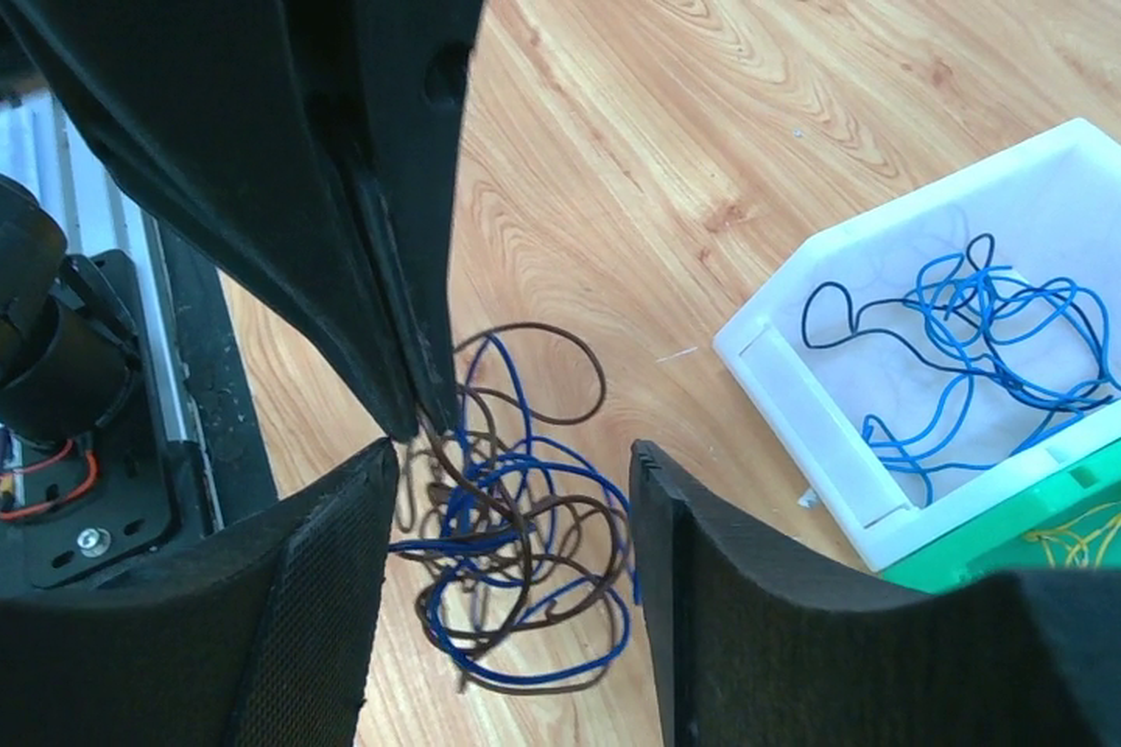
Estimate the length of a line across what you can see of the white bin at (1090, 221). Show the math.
Physical size ≈ 12.3 cm
Edge pixels: (914, 193), (1064, 466)
Size in pixels = sqrt((1064 - 914)^2 + (466 - 193)^2) = 311 px
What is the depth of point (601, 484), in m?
0.315
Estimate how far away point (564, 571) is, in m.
0.299
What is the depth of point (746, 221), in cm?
38.2
